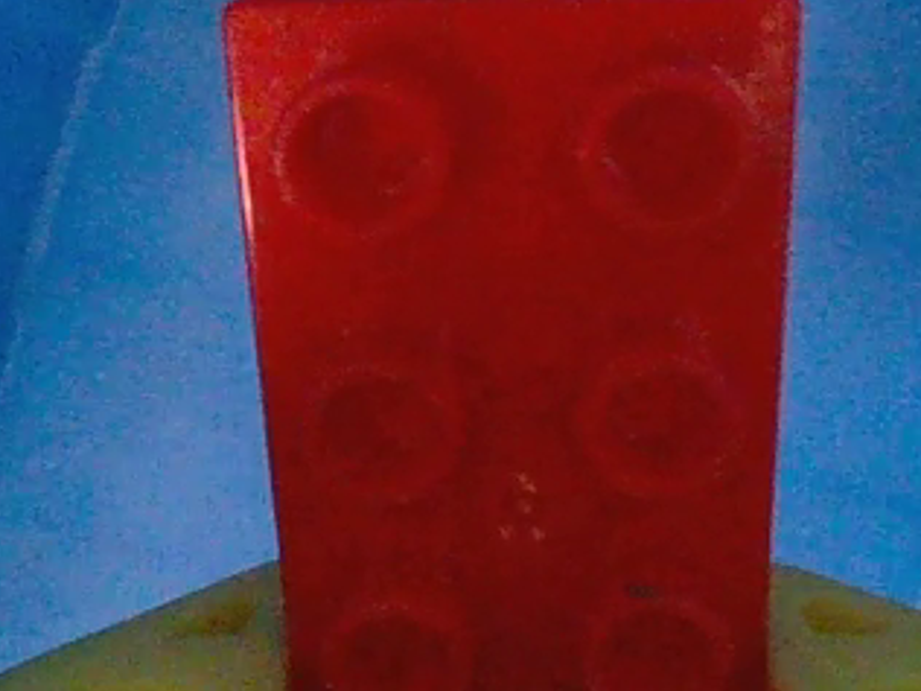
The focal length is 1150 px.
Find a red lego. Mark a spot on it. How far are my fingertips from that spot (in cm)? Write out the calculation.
Where the fingertips would meet: pixel (534, 625), depth ~ 9.3 cm
Red lego: pixel (517, 188), depth ~ 6.4 cm
Forward = object depth - fingertip depth = 6.4 - 9.3 = -2.9 cm
Right of the fingertips ~ -0.1 cm
Down from the fingertips ~ -3.5 cm
Total distance = sqrt(forward**2 + right**2 + down**2) = sqrt((-2.9)**2 + (-0.1)**2 + (-3.5)**2) = 4.5 cm
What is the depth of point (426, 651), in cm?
7.1
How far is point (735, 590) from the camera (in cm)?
7.2
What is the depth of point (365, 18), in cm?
6.2
